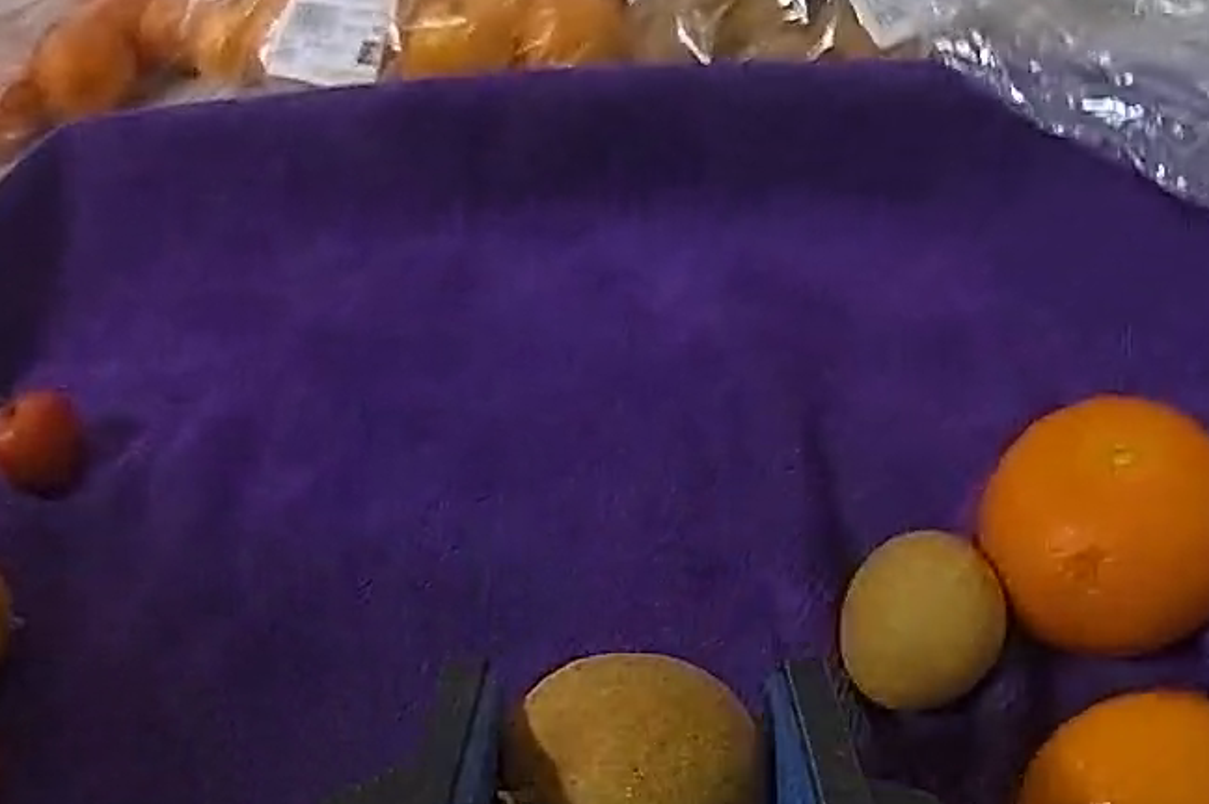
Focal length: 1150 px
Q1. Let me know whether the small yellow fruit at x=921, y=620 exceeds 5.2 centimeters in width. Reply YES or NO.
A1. NO

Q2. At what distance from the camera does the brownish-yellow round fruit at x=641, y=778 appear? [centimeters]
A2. 10.3 centimeters

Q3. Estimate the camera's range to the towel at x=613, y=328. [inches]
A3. 9.4 inches

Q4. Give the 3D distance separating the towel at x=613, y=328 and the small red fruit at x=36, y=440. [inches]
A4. 5.1 inches

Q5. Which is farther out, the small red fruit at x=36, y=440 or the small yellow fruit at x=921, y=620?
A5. the small red fruit

